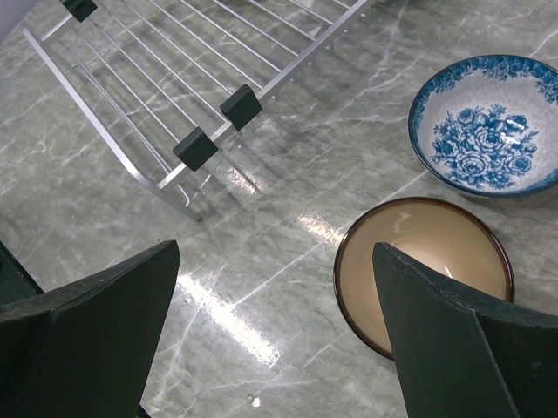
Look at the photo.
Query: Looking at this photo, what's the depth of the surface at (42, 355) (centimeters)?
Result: Maybe 6.8 centimeters.
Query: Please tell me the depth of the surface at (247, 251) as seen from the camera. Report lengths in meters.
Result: It's 0.329 meters away.
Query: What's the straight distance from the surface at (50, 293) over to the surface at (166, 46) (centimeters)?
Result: Roughly 44.4 centimeters.
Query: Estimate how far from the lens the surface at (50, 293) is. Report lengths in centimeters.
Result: 9.0 centimeters, roughly.
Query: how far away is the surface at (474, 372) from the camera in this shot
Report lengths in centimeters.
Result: Close to 6.8 centimeters.
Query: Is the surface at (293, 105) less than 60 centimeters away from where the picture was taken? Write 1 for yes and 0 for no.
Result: 1
